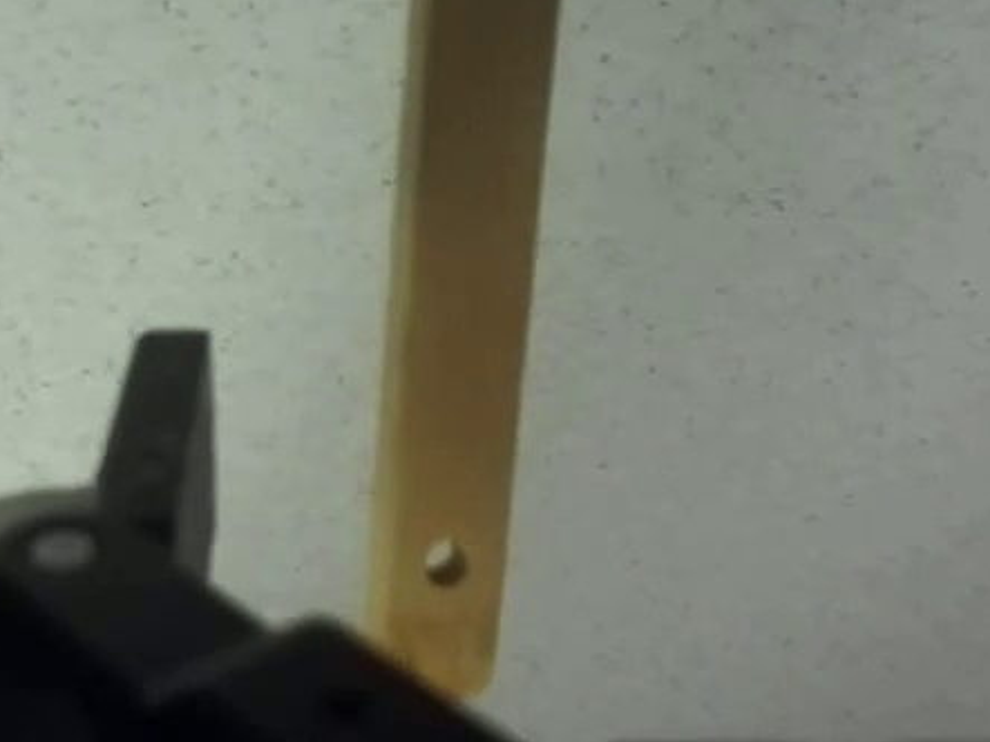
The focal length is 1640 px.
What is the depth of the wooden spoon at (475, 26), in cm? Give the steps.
Real span ≈ 1.4 cm
Edge pixels: (411, 20), (557, 34)
Apparent span = sqrt((557 - 411)^2 + (34 - 20)^2) = 147 px
Depth = focal length * real span / apparent span = 1640 * 1.4 / 147 = 15.6 cm
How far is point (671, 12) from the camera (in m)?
0.334
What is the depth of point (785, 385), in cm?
41.8
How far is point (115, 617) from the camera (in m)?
0.108
